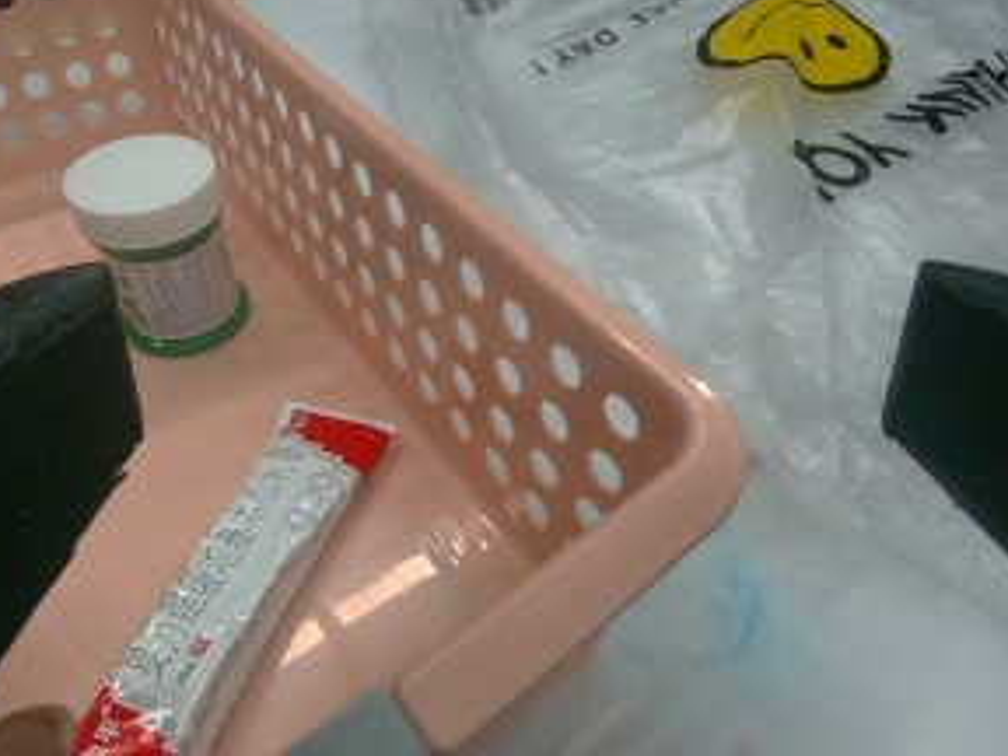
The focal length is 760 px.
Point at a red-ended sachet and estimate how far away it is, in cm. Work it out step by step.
Pixel: (236, 593)
Edge pixels: (190, 563), (278, 620)
Apparent size = √((278 - 190)² + (620 - 563)²) = 105 px
Physical size ≈ 2.4 cm
Depth = focal length · physical size / apparent size = 760 · 2.4 / 105 = 17.4 cm
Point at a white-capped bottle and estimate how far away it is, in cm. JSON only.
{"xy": [155, 243], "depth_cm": 20.5}
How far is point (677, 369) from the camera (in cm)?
12.4
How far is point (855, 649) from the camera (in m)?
0.176
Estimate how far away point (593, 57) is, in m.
0.373
